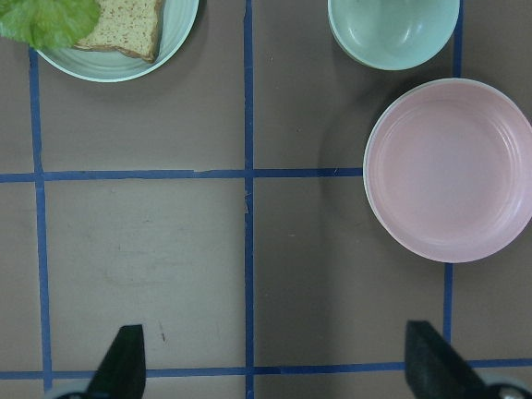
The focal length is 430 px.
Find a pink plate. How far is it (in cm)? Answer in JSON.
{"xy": [449, 156], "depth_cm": 50.2}
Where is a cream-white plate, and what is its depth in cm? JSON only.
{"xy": [90, 66], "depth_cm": 47.6}
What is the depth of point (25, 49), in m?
0.483
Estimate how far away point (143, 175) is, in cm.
49.8
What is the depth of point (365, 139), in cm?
50.3
